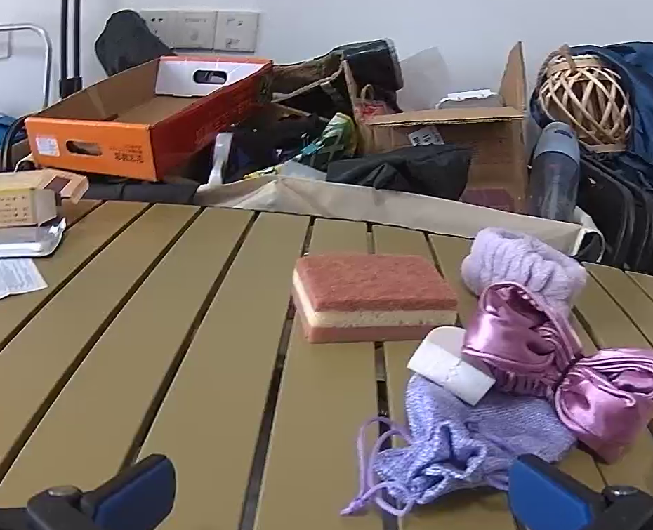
Operator: Tell me how far into the scene the sponge located at (372, 297) sits, measured from the camera. (in mm)
Robot: around 331 mm
Operator: Are the camera and the knit pouch located at (460, 444) separated by more than 110 mm? Reply YES or NO.
Robot: YES
Operator: What depth does the camera see the point at (314, 498) at (mm)?
Robot: around 214 mm
Operator: Using depth, how far is the point at (307, 477) from the knit pouch located at (460, 444) (mm)?
Robot: around 76 mm
Operator: distance from camera to the point at (614, 118) (mm)?
Robot: around 874 mm
Operator: the point at (111, 157) vs the point at (345, 445), which is further away
Robot: the point at (111, 157)
